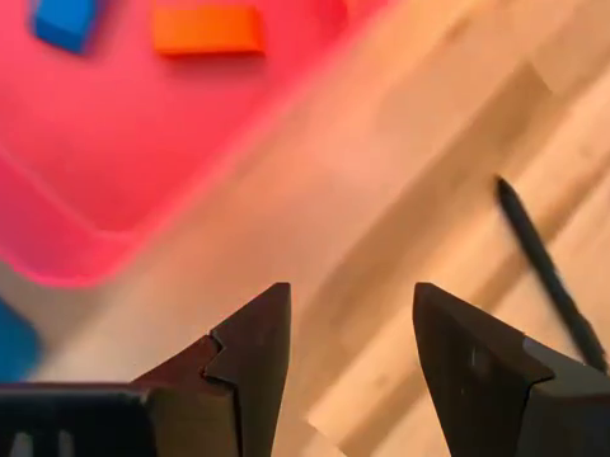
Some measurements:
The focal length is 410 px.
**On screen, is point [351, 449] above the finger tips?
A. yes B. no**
B. no

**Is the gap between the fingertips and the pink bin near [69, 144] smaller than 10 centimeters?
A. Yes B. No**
B. No

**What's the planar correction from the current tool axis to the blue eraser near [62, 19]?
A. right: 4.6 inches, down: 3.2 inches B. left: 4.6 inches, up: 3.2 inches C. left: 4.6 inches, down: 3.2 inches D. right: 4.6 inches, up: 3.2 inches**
B. left: 4.6 inches, up: 3.2 inches

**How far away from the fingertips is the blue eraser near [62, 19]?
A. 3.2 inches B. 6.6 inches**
B. 6.6 inches

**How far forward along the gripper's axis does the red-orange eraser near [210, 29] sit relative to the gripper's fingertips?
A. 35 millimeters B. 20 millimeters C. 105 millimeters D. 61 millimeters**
C. 105 millimeters

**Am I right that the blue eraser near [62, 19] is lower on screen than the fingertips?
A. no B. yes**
A. no

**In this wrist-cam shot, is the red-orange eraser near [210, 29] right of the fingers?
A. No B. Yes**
A. No

